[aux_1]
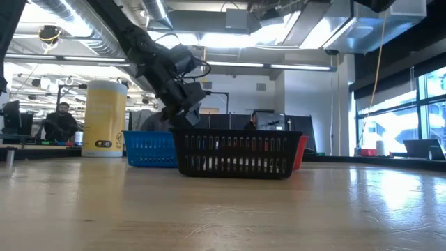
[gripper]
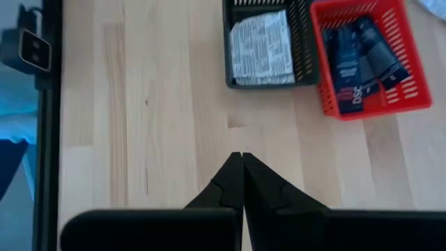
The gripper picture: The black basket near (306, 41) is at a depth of 28 centimetres.
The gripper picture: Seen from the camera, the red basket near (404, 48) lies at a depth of 28 centimetres.
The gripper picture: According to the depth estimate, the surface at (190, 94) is 32 centimetres from the camera.
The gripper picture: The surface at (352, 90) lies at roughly 29 centimetres from the camera.
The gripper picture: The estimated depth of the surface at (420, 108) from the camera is 26 centimetres.
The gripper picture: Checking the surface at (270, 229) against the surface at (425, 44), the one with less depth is the surface at (270, 229).
